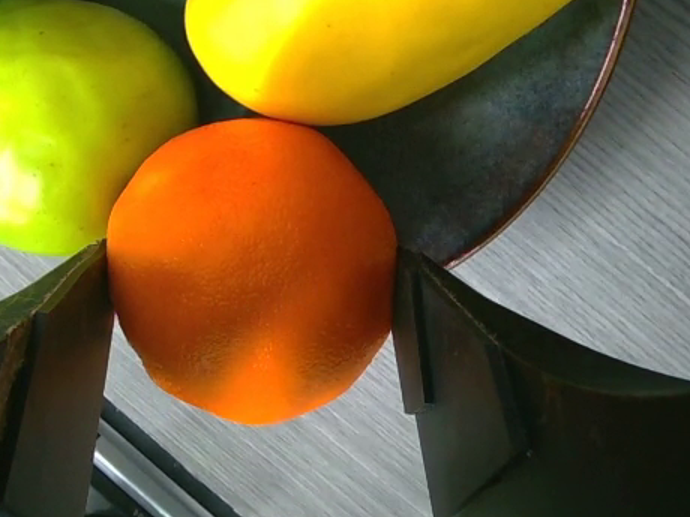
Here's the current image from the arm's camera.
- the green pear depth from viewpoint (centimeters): 14.2
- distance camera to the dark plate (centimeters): 14.5
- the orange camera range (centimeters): 11.8
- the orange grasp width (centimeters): 6.4
